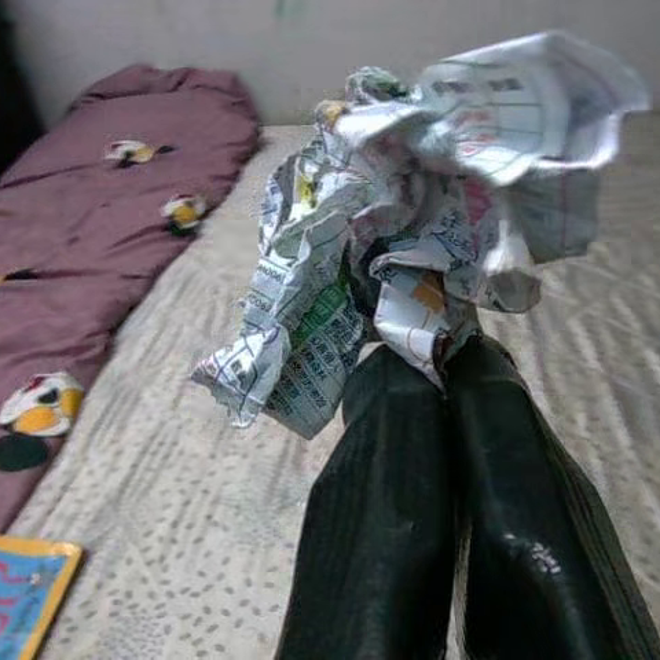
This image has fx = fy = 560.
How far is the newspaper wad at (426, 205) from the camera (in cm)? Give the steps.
Physical size ≈ 7.5 cm
Edges: (231, 412), (581, 41)
Apparent size = sqrt((581 - 231)^2 + (412 - 41)^2) = 510 px
Depth = focal length * physical size / apparent size = 560 * 7.5 / 510 = 8.2 cm
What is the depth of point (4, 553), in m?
0.466
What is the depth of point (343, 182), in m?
0.090
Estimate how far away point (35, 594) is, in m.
0.445
